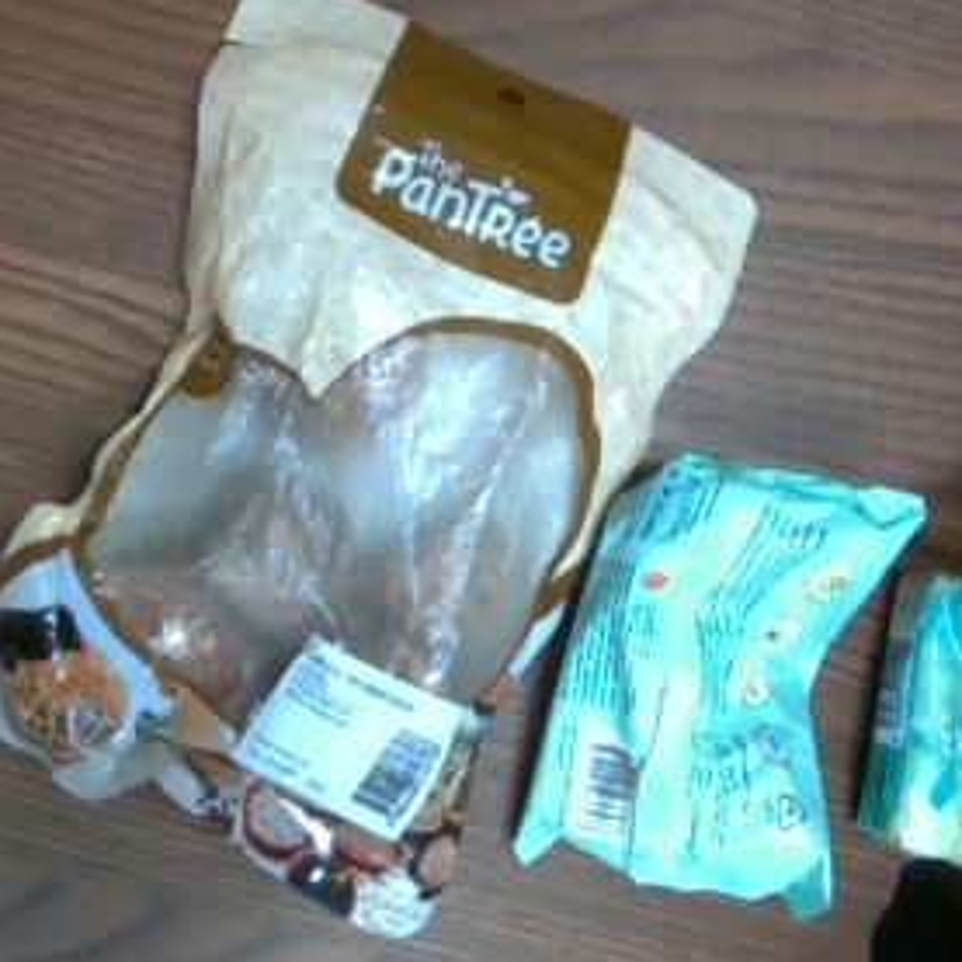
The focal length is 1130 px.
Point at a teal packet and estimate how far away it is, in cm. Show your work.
Pixel: (741, 560)
Edges: (669, 886), (769, 471)
Apparent size = √((769 − 669)² + (886 − 471)²) = 427 px
Actual size ≈ 11.2 cm
Depth = focal length × actual size / apparent size = 1130 × 11.2 / 427 = 29.6 cm
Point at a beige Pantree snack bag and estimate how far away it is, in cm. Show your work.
Pixel: (272, 612)
Edges: (180, 799), (520, 76)
Apparent size = √((520 − 180)² + (799 − 76)²) = 799 px
Actual size ≈ 21.1 cm
Depth = focal length × actual size / apparent size = 1130 × 21.1 / 799 = 29.8 cm
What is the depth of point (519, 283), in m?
0.287
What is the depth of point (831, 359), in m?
0.325
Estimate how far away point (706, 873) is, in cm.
29.3
